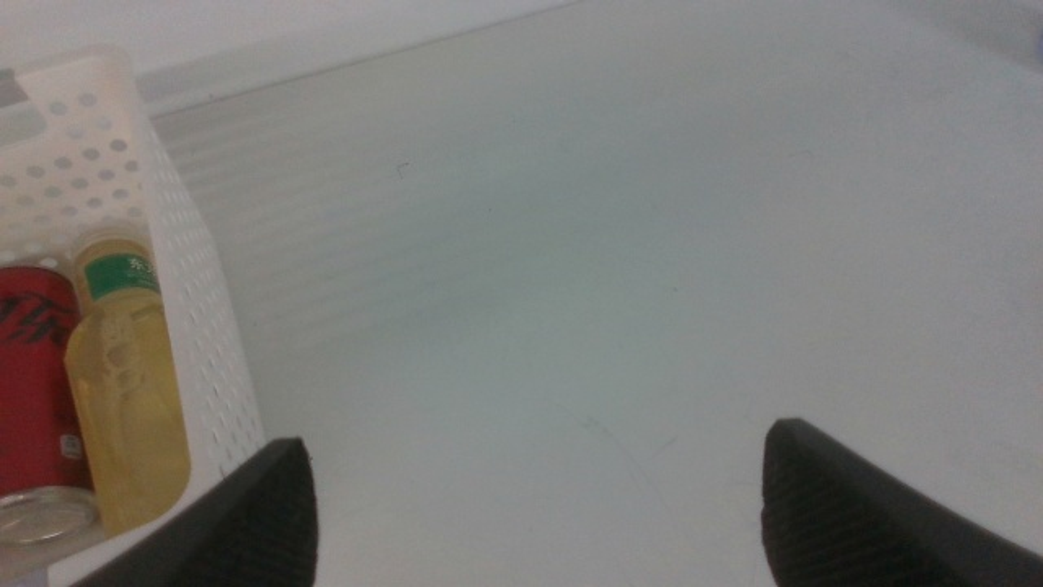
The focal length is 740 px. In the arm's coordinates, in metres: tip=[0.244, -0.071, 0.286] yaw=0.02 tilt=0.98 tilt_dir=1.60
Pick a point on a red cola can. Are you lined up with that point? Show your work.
Red cola can: pixel (35, 400)
Where the gripper would land if lowered straight down: below the picture
Offset right in the picture ≈ -0.233 m
Offset up in the picture ≈ 0.120 m
Picture right, in the arm's axes = (cos(yaw), sin(yaw)) = (cos(0.02), sin(0.02)) = (1.000, 0.020)
Picture up, in the arm's axes = (-sin(yaw), cos(yaw)) = (-0.020, 1.000)
Move = offset right · picture right + offset up · picture up = -0.233 · (1.000, 0.020) + 0.120 · (-0.020, 1.000) = (-0.235, 0.115) m
Goal = tip + move = (0.244, -0.071) + (-0.235, 0.115) = (0.009, 0.044) m
Distance to move = √((-0.235)² + 0.115²) = 0.262 m
Lined up (within 0.02 m)? 0.262 ≥ 0.02, so no
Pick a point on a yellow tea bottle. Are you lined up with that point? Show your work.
Yellow tea bottle: pixel (126, 383)
Where the gripper would land if lowered straight down: below the picture
Offset right in the picture ≈ -0.193 m
Offset up in the picture ≈ 0.126 m
Picture right, in the arm's axes = (cos(yaw), sin(yaw)) = (cos(0.02), sin(0.02)) = (1.000, 0.020)
Picture up, in the arm's axes = (-sin(yaw), cos(yaw)) = (-0.020, 1.000)
Move = offset right · picture right + offset up · picture up = -0.193 · (1.000, 0.020) + 0.126 · (-0.020, 1.000) = (-0.196, 0.122) m
Goal = tip + move = (0.244, -0.071) + (-0.196, 0.122) = (0.048, 0.051) m
Distance to move = √((-0.196)² + 0.122²) = 0.231 m
Lined up (within 0.02 m)? 0.231 ≥ 0.02, so no
